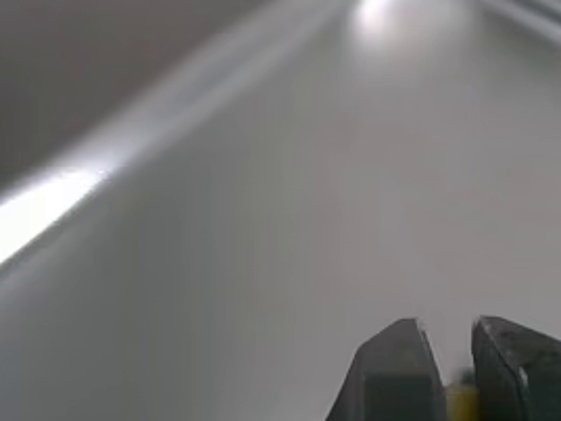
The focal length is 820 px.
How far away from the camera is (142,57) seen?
0.125m

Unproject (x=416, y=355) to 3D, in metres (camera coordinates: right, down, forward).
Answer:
(0.014, 0.015, 0.085)

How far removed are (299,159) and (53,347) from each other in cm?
4.4

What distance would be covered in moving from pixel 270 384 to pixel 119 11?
0.190 feet

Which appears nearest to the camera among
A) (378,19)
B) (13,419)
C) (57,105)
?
(13,419)

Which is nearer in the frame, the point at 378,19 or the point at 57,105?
the point at 57,105

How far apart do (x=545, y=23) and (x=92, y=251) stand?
8.7 centimetres

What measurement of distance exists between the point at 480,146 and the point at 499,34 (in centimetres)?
2.8

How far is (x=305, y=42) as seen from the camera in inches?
5.46

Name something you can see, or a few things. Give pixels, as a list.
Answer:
- red-yellow capsule (464, 415)

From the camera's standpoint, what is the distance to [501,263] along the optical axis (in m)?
0.111

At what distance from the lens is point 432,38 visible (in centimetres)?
14.0

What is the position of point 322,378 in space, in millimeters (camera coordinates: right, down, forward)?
(5, 20, 99)

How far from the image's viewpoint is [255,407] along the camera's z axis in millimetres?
96

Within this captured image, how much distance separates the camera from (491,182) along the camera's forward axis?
0.120m

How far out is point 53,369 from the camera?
99 mm

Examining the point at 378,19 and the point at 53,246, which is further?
the point at 378,19

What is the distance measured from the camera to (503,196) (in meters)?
0.119
